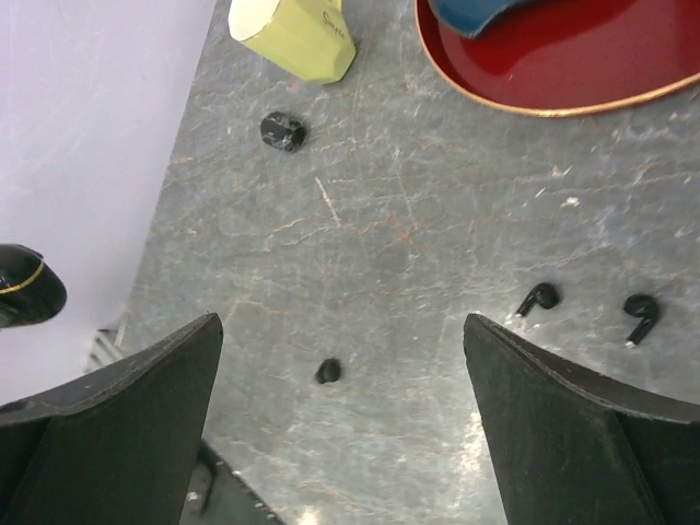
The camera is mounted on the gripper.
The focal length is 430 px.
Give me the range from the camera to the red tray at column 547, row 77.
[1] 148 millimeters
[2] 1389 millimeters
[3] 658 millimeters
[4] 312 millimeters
4

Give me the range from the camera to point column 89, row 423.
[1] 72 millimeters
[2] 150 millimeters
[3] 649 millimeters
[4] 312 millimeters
1

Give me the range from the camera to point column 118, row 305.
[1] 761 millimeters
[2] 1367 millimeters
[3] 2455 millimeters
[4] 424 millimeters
1

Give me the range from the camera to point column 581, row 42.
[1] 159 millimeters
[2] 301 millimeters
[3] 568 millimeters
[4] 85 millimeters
2

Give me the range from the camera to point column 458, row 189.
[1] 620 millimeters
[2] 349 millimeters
2

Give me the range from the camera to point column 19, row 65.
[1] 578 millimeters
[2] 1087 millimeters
1

